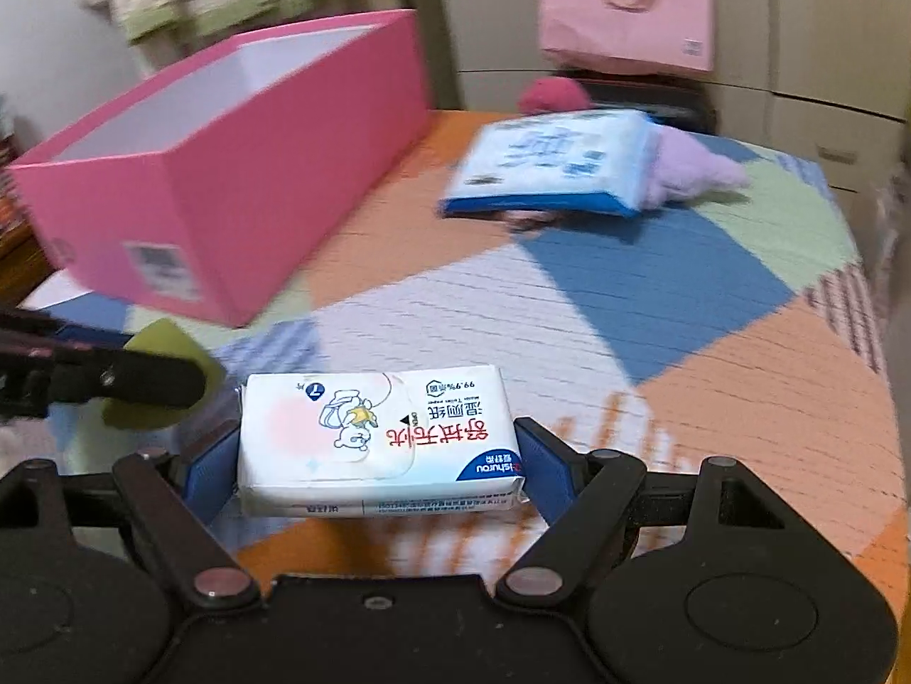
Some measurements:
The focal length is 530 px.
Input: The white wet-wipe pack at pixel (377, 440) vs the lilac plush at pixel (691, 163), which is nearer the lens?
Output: The white wet-wipe pack
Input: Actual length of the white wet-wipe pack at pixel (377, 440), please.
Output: 7.1 centimeters
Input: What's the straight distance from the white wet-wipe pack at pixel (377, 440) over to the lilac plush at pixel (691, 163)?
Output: 26.3 centimeters
